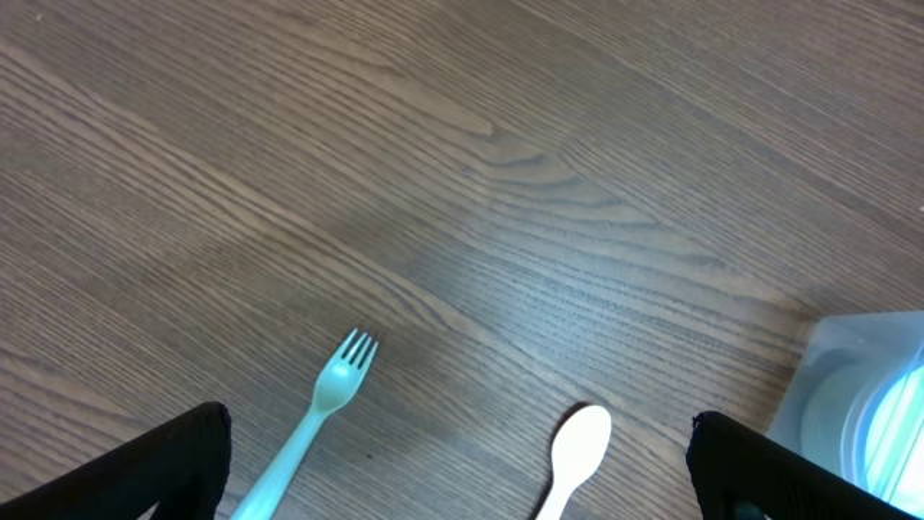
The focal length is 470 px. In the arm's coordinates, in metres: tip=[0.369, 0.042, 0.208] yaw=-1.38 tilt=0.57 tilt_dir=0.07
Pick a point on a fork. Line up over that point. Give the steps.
Fork: at (344, 370)
Going straight down, the gripper lands at: (436, 348)
Error right in the image ≈ -0.059 m
Error up in the image ≈ -0.013 m
Image right, in the arm's axes = (cos(yaw), sin(yaw)) = (cos(-1.38), sin(-1.38)) = (0.190, -0.982)
Image up, in the arm's axes = (-sin(yaw), cos(yaw)) = (0.982, 0.190)
Move = error right · image right + error up · image up = -0.059 · (0.190, -0.982) + (-0.013) · (0.982, 0.190) = (-0.024, 0.055) m
New position = tip + move = (0.369, 0.042) + (-0.024, 0.055) = (0.345, 0.097) m
Length of the move = √((-0.024)² + 0.055²) = 0.060 m
Lined up already (within 0.02 m)? 0.060 ≥ 0.02, so no
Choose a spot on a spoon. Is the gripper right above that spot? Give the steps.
Spoon: at (582, 438)
Going straight down, the gripper lands at: (436, 348)
Error right in the image ≈ 0.096 m
Error up in the image ≈ -0.057 m
Image right, in the arm's axes = (cos(yaw), sin(yaw)) = (cos(-1.38), sin(-1.38)) = (0.190, -0.982)
Image up, in the arm's axes = (-sin(yaw), cos(yaw)) = (0.982, 0.190)
Move = error right · image right + error up · image up = 0.096 · (0.190, -0.982) + (-0.057) · (0.982, 0.190) = (-0.038, -0.105) m
New position = tip + move = (0.369, 0.042) + (-0.038, -0.105) = (0.331, -0.063) m
Length of the move = √((-0.038)² + (-0.105)²) = 0.112 m
Lined up (within 0.02 m)? 0.112 ≥ 0.02, so no
